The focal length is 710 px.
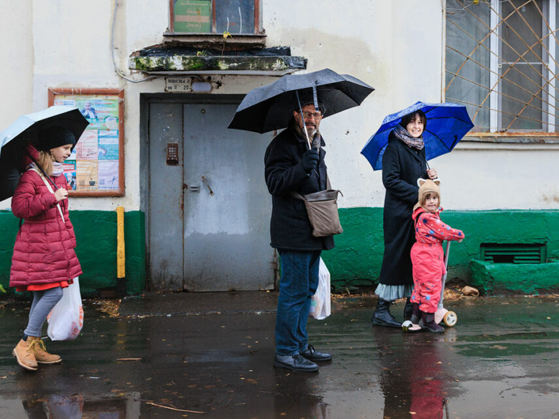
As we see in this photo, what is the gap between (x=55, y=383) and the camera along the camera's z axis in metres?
4.59

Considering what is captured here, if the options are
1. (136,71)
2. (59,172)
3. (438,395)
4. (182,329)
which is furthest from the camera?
(136,71)

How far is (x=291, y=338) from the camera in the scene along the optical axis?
4834 millimetres

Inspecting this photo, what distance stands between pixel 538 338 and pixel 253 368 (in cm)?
238

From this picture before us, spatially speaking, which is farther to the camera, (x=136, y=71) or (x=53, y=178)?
(x=136, y=71)

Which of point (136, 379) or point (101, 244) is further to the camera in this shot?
point (101, 244)

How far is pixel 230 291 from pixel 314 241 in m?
3.18

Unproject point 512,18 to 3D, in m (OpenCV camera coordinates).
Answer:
(2.62, -2.15, 7.95)

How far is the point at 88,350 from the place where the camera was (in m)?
5.47

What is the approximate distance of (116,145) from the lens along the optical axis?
7.28m

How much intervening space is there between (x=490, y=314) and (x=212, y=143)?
335cm

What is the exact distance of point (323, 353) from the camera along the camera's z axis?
16.9ft

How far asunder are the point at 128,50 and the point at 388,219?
10.7 ft

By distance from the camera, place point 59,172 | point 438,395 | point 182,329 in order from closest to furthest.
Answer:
point 438,395 → point 59,172 → point 182,329

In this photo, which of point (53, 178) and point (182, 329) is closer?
point (53, 178)

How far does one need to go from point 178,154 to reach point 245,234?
3.67 feet

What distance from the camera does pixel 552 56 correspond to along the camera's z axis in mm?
8022

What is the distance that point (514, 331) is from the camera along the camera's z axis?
594cm

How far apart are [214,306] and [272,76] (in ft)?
8.01

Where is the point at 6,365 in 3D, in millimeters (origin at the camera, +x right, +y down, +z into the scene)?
(-1935, 1102, 5045)

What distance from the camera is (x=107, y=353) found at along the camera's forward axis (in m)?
5.36

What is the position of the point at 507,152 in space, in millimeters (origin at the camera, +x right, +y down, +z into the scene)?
(2513, -627, 7785)

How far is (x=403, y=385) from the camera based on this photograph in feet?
14.7
